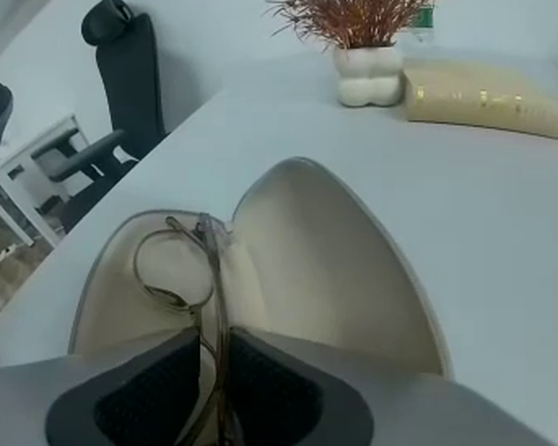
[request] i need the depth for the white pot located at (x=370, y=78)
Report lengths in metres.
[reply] 0.303 metres
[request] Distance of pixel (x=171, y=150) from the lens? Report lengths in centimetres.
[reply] 32.4 centimetres
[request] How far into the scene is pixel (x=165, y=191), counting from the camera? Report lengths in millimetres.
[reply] 247 millimetres
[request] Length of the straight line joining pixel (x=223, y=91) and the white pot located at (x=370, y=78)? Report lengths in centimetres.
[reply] 35.2 centimetres
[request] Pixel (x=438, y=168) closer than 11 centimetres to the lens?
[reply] nope
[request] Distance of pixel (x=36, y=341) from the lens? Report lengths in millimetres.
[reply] 119 millimetres
